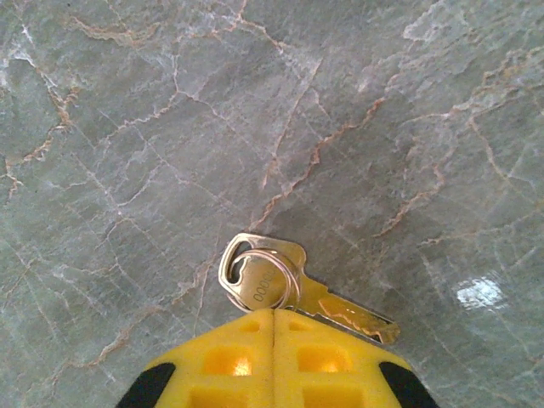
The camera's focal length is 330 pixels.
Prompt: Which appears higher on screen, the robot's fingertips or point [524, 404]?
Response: The robot's fingertips are higher in the image.

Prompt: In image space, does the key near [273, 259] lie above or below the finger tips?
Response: The key near [273, 259] appears above the finger tips in the image.

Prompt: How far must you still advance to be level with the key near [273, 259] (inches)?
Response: The forward distance from the fingertips along the gripper's axis to the key near [273, 259] is 0.4 inches.

